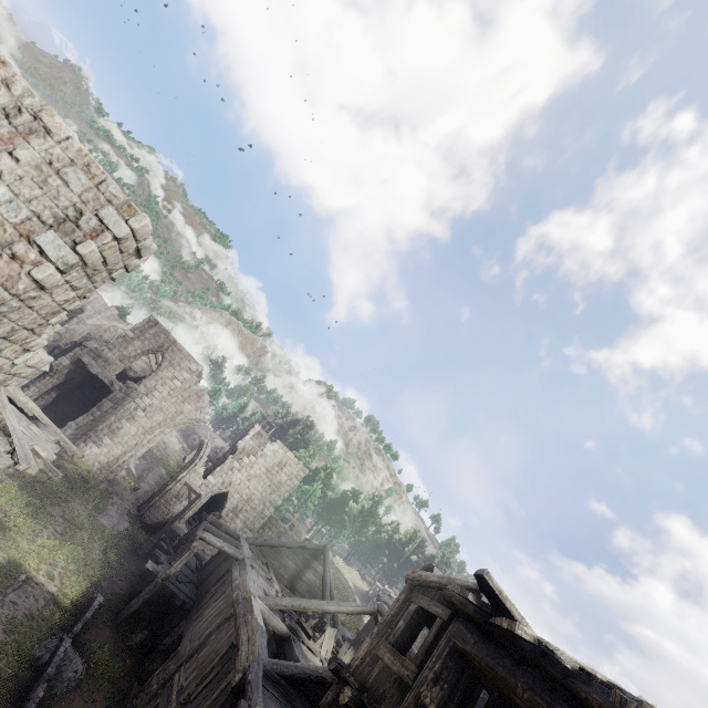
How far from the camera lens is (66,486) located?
2172 centimetres

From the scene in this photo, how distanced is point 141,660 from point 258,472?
15219 mm

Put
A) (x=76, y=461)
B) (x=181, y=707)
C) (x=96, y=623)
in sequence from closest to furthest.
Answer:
(x=181, y=707), (x=96, y=623), (x=76, y=461)

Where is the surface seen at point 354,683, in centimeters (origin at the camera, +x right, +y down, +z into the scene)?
(1, 706, 759)

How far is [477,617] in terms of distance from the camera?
6.57 m

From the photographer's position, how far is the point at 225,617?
13594 millimetres

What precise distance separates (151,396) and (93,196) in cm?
2426

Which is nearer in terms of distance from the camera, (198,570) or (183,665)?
(183,665)

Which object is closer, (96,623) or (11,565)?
(11,565)

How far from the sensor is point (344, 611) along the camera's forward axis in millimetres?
15047

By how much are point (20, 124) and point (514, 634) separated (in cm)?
1268

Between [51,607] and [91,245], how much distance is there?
51.1 ft

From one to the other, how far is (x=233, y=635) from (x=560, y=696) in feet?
36.5

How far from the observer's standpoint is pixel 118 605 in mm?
17422

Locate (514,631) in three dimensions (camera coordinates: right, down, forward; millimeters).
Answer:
(2325, 4003, 5113)

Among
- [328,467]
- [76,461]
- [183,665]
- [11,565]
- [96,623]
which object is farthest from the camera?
[328,467]

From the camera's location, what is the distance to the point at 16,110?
22.9ft

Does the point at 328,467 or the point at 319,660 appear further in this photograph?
the point at 328,467

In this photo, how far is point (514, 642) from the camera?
5.80 m

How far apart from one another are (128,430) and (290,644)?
20.9 metres

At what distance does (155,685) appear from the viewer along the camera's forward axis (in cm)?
1304

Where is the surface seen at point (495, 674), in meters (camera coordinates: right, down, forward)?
(2.28, 5.18, 5.72)

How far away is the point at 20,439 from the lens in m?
7.86
